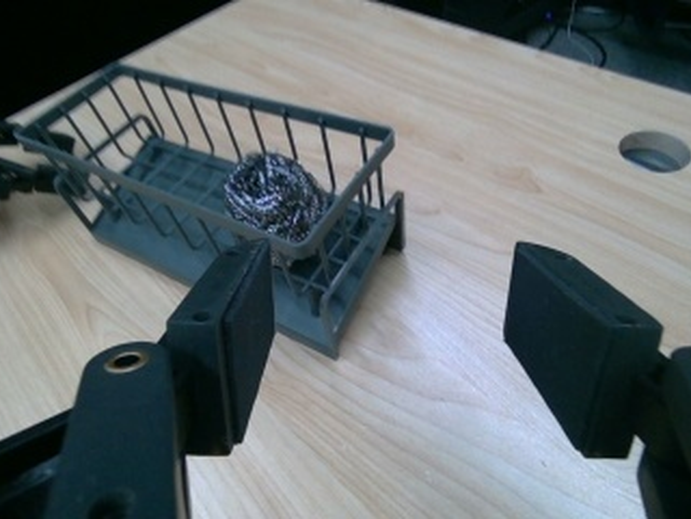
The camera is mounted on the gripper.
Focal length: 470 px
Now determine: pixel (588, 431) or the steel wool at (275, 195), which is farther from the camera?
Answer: Between pixel (588, 431) and the steel wool at (275, 195), the more distant from the lens is the steel wool at (275, 195).
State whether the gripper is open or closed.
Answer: Open
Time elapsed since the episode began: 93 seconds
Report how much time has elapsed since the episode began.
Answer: 93 seconds
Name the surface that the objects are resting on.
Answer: A light wood-grain tabletop
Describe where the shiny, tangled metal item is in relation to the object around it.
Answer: The steel wool is in the dark wire basket.
